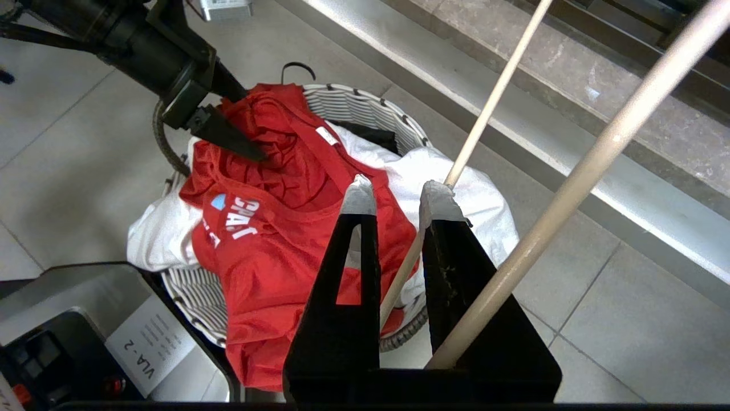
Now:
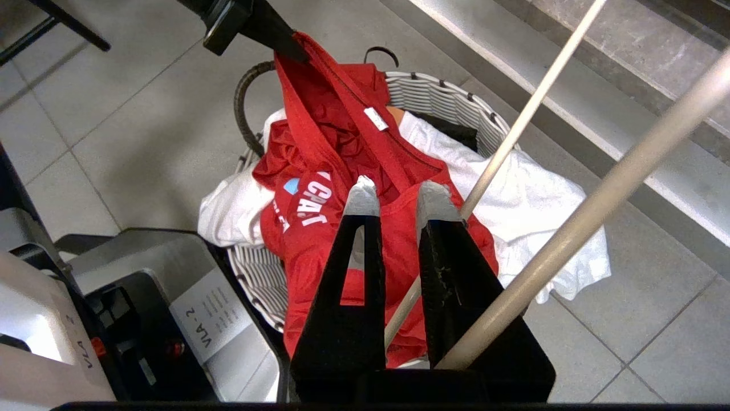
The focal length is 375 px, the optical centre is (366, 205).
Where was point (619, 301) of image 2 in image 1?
[545, 276]
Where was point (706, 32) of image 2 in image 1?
[577, 33]
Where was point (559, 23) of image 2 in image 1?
[458, 31]
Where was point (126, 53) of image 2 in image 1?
[36, 87]
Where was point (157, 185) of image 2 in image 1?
[83, 220]
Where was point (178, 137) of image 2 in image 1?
[102, 167]
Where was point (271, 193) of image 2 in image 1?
[200, 211]
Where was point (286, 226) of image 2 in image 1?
[217, 241]
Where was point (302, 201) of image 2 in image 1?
[230, 215]
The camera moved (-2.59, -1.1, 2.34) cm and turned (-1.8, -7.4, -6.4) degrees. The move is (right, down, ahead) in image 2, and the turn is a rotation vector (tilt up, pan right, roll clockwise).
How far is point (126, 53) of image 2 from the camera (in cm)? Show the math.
Match in image 1: (36, 87)
Lens distortion: small
With the camera's turn undone = (36, 87) rotated by (1.8, 7.4, 6.4) degrees = (124, 55)
Shift in x = 124 − 126 = -2 px, too small to triangulate
Estimated depth ≈ 100.4 cm
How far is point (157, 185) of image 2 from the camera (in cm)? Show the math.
Match in image 1: (83, 220)
Lens distortion: small
With the camera's turn undone = (83, 220) rotated by (1.8, 7.4, 6.4) degrees = (153, 181)
Shift in x = 153 − 157 = -4 px, too small to triangulate
Estimated depth ≈ 88.6 cm
